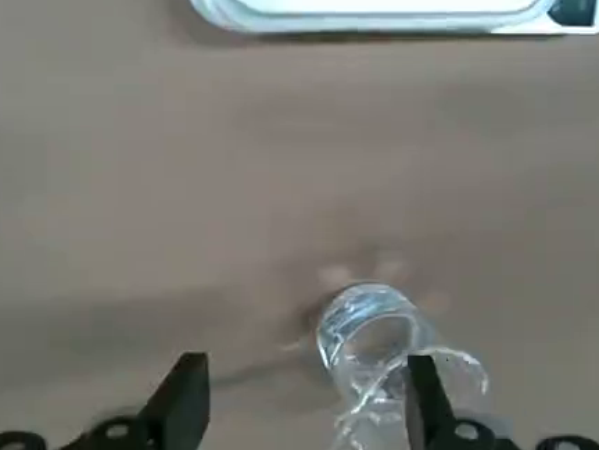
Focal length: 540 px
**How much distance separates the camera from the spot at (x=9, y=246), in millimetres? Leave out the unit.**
233

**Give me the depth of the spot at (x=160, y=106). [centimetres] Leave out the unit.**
22.9

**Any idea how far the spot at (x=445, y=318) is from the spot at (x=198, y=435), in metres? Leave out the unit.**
0.185

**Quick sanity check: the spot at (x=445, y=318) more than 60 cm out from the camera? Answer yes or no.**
no

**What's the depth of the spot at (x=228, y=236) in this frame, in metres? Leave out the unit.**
0.252

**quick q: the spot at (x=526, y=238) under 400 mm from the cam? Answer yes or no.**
yes

